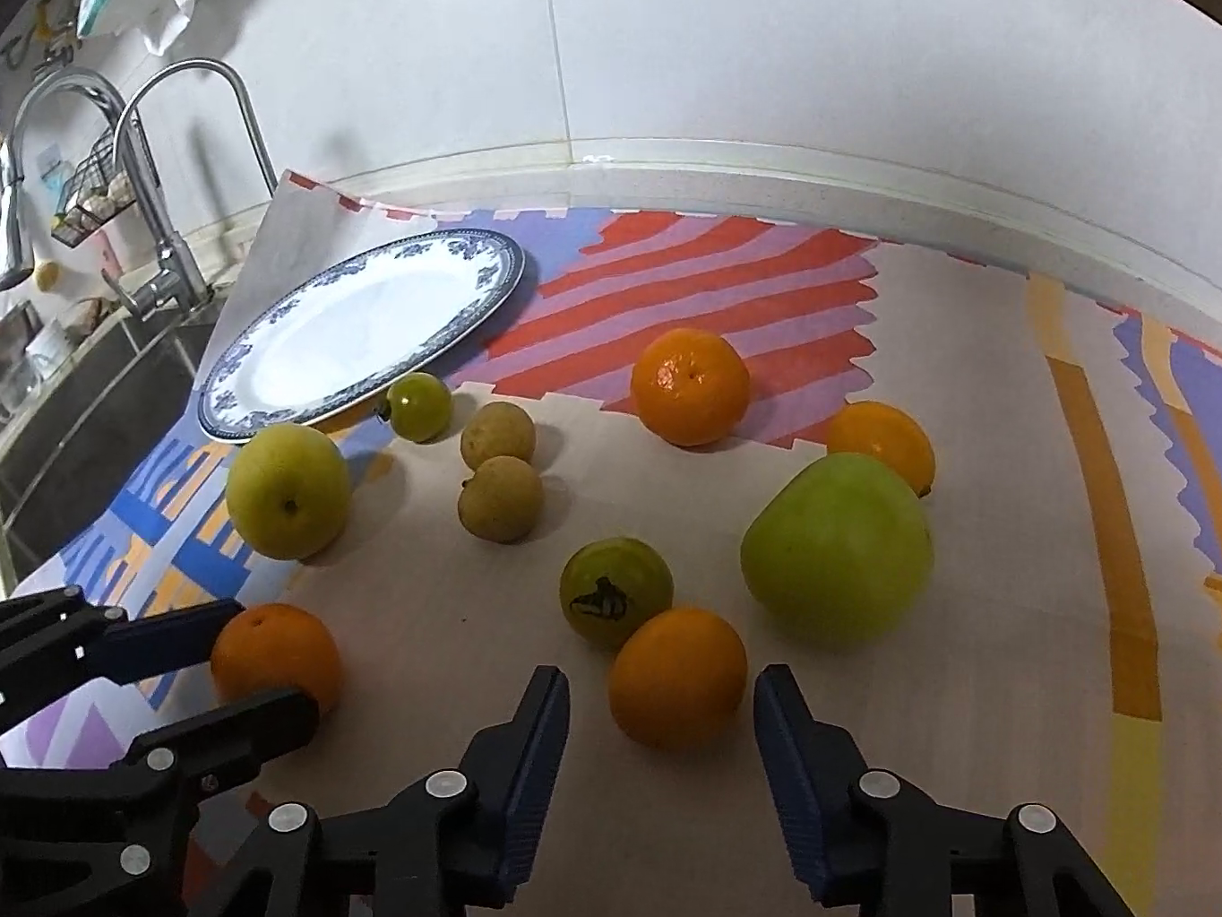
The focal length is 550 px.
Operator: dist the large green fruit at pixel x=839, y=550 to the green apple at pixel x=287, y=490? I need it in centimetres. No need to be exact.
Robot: 17 centimetres or so.
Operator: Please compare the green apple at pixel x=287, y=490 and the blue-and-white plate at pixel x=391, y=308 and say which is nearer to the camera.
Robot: The nearer one is the green apple.
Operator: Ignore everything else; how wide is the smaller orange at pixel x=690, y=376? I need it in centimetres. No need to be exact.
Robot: I'd put it at 4 centimetres.
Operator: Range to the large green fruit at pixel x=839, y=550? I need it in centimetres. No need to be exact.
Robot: 12 centimetres or so.
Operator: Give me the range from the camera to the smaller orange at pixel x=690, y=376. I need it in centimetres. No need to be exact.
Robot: 18 centimetres, roughly.
